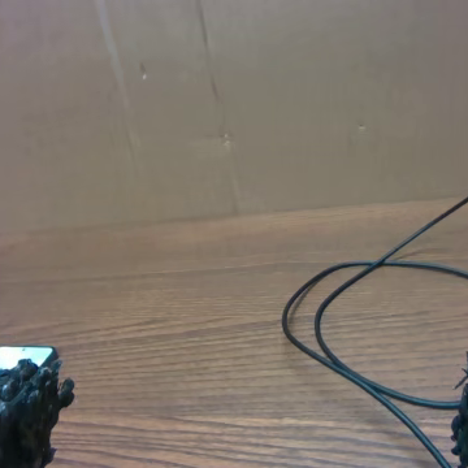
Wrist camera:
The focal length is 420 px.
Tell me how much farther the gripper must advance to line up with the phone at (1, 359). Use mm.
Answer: 246 millimetres forward.
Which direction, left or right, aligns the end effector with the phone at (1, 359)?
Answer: Hmm, left.
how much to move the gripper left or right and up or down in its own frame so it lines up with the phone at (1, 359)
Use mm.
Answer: Shift 256 millimetres left and 211 millimetres down.
